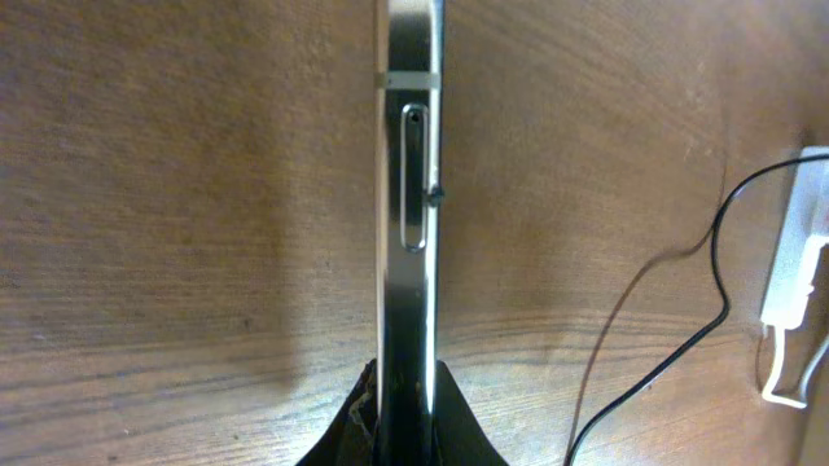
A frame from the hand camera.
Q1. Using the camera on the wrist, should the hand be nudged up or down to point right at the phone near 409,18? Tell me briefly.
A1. Up, in its own frame.

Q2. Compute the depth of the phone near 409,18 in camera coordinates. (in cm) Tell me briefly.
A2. The phone near 409,18 sits about 6.1 cm away.

